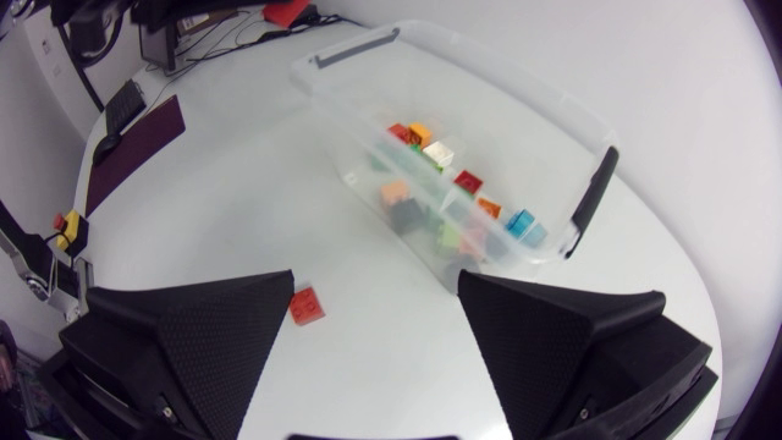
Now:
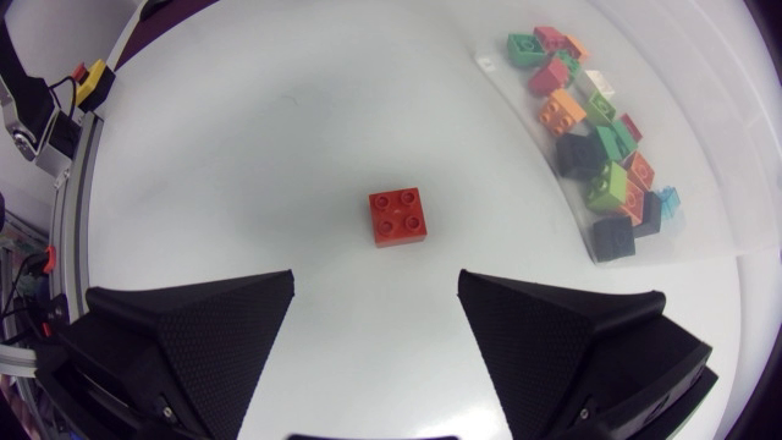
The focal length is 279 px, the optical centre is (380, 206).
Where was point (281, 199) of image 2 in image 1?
hidden
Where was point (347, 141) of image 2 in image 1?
[268, 265]
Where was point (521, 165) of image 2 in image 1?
[380, 247]
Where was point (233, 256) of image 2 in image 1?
hidden
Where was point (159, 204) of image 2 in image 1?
hidden
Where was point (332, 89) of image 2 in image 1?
[252, 231]
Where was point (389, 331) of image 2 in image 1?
[321, 372]
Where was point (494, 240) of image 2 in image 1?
[370, 302]
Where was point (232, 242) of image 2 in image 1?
hidden
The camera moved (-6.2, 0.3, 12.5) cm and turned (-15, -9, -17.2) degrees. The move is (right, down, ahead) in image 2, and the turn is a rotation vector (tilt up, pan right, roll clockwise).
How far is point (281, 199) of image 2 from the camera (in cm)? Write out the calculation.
In image 1: hidden, so can't triangulate
Depth by eye ≈ 19.7 cm
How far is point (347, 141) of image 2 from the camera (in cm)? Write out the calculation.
In image 1: (268, 265)
Lens distortion: too large to triangulate
Depth by eye ≈ 21.1 cm
